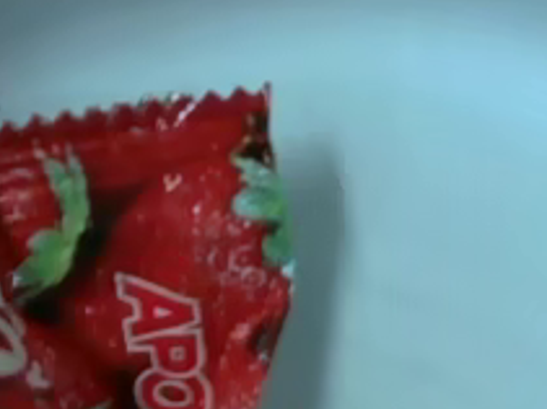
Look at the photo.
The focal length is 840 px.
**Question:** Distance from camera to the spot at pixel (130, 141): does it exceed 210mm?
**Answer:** no

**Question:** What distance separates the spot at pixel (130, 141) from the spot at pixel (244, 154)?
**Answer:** 12mm

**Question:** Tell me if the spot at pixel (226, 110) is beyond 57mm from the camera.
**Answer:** yes

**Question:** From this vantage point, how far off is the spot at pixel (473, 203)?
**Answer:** 103mm

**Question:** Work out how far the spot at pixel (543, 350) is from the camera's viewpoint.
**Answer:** 100mm

